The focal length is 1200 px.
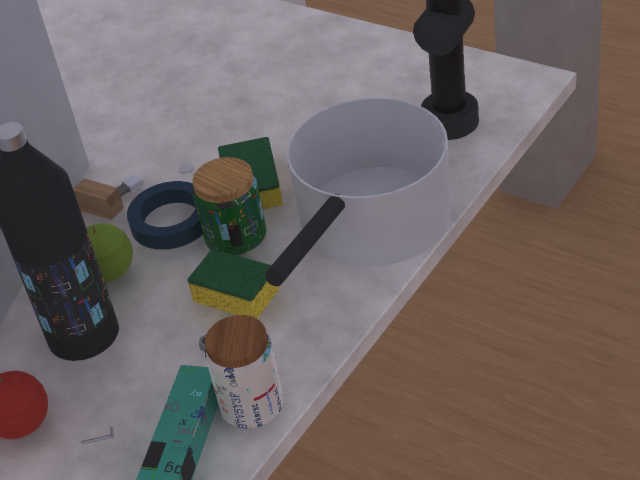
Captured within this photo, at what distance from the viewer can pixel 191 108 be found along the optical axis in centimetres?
179.4

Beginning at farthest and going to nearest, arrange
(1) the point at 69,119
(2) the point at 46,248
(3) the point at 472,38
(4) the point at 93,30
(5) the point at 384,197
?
1. (3) the point at 472,38
2. (4) the point at 93,30
3. (1) the point at 69,119
4. (5) the point at 384,197
5. (2) the point at 46,248

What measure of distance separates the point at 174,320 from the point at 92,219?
244 mm

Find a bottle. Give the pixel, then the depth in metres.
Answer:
(53,250), 1.321 metres

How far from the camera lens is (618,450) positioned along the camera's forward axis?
7.802 feet

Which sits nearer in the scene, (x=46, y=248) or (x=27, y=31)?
(x=46, y=248)

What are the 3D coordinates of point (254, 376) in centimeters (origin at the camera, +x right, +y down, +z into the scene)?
(-6.9, 14.4, 126.9)

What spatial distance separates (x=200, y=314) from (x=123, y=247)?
5.19 inches

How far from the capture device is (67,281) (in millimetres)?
1355

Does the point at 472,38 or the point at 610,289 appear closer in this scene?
the point at 610,289

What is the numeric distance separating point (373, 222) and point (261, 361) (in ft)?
0.859

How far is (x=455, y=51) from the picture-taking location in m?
1.584

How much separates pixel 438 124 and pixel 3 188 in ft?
1.780

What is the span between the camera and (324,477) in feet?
7.931

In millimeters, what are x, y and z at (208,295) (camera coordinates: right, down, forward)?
(-135, 67, 1459)

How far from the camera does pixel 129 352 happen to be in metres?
1.436

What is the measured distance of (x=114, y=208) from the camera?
5.316 feet

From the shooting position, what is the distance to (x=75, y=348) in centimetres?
142.2
